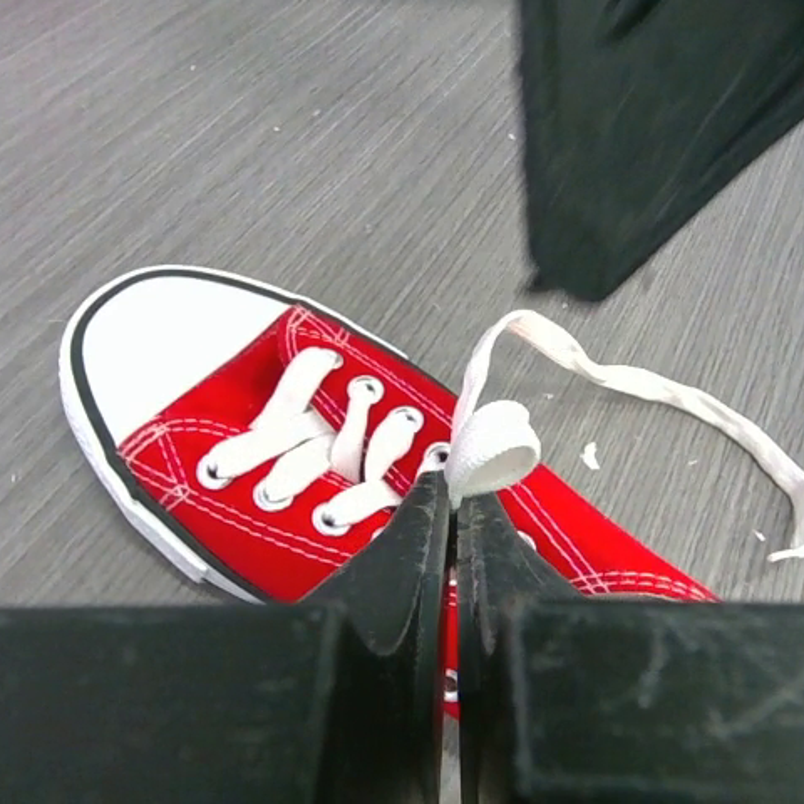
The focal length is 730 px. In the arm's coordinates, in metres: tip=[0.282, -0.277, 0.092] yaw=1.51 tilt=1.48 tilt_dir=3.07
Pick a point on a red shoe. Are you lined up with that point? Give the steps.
Red shoe: at (258, 422)
Spot straight below the gripper: (424, 619)
Error right in the image: about -0.048 m
Error up in the image: about 0.037 m
Image right, in the arm's axes = (cos(yaw), sin(yaw)) = (cos(1.51), sin(1.51)) = (0.061, 0.998)
Image up, in the arm's axes = (-sin(yaw), cos(yaw)) = (-0.998, 0.061)
Move = error right * image right + error up * image up = -0.048 * (0.061, 0.998) + 0.037 * (-0.998, 0.061) = (-0.040, -0.046) m
Goal = tip + move = (0.282, -0.277) + (-0.040, -0.046) = (0.242, -0.323) m
Length of the move = sqrt((-0.040)^2 + (-0.046)^2) = 0.061 m
Lined up (within 0.02 m)? 0.061 >= 0.02, so no
